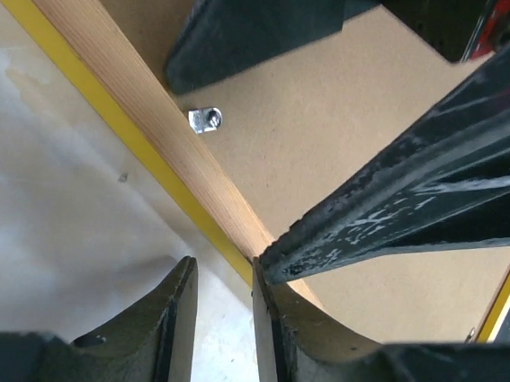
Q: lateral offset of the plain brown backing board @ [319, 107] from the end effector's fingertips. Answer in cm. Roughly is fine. 4 to the right
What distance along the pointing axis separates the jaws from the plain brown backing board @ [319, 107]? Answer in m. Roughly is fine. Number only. 0.08
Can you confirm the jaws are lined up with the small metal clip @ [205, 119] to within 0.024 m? no
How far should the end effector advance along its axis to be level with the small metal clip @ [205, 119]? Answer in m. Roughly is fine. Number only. 0.03
